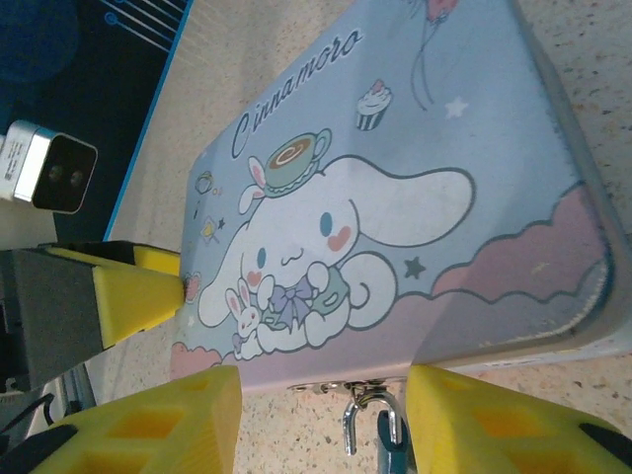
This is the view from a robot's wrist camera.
* **point (x=173, y=293) distance from viewpoint:** 18 cm
* **point (x=95, y=344) distance from viewpoint:** 16 cm
* **point (x=37, y=319) distance from viewpoint:** 16 cm
* **point (x=609, y=164) distance from viewpoint:** 13 cm
* **point (x=24, y=210) distance from viewpoint:** 21 cm
* **point (x=154, y=224) distance from viewpoint:** 48 cm
